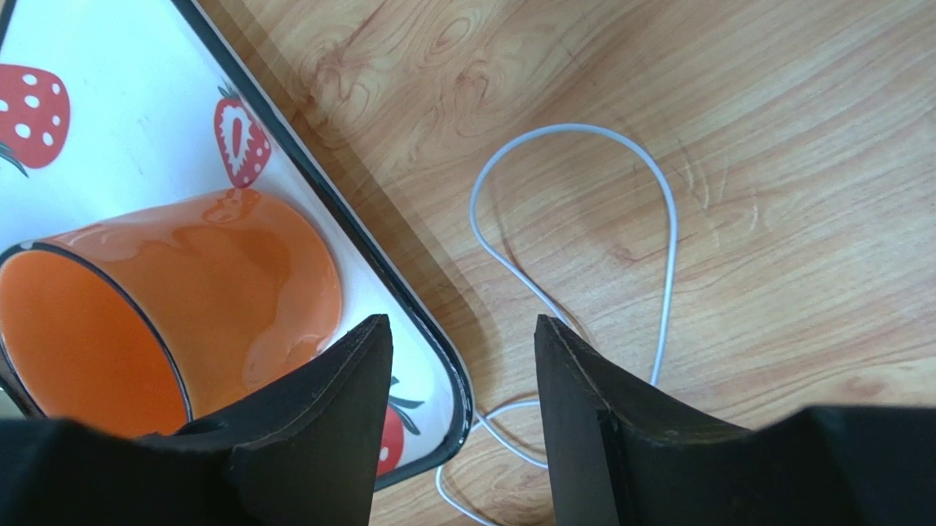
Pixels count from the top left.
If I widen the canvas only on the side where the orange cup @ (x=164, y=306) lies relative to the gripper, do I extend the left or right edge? left
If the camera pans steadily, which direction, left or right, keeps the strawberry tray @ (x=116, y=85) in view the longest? left
